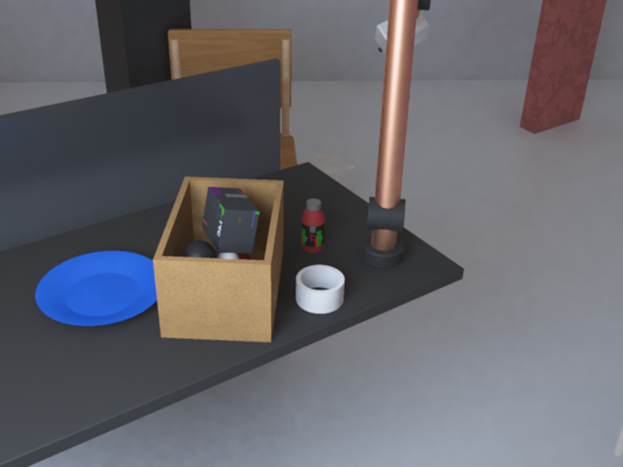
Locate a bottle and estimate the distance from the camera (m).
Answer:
[313,227], 1.604 m

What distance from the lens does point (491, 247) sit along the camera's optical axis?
120.67 inches

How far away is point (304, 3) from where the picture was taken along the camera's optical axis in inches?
169.75

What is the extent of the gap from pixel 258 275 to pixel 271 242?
75 mm

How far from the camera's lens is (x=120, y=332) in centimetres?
140.2

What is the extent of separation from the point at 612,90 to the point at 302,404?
10.408ft

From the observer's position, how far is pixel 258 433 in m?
2.209

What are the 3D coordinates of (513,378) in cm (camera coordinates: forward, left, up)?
(242.6, -63.8, -45.9)

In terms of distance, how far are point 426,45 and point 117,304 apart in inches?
135.20

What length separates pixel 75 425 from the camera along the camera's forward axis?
47.61 inches

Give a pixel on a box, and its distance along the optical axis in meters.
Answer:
(230, 220), 1.387 meters

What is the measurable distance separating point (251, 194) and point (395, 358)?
112.6 centimetres

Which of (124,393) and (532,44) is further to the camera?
(532,44)

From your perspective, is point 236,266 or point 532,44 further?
point 532,44

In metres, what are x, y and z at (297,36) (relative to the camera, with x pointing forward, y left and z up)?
(4.409, 0.083, 1.132)

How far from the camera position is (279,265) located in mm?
1552

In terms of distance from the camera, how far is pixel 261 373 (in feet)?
7.942

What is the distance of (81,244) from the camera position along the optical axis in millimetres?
1647

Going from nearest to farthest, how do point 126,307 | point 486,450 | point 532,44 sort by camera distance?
point 126,307 → point 486,450 → point 532,44
